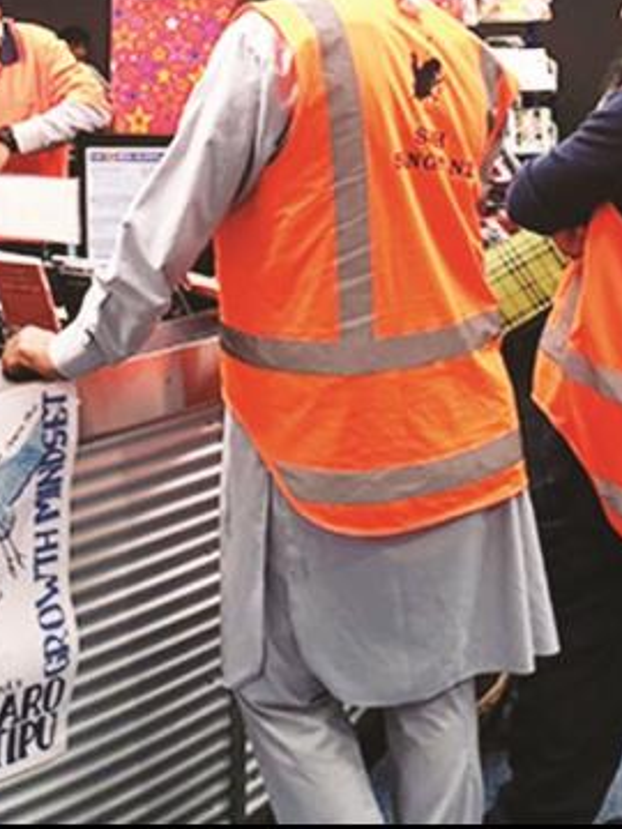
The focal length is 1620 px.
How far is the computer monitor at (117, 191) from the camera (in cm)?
319.7
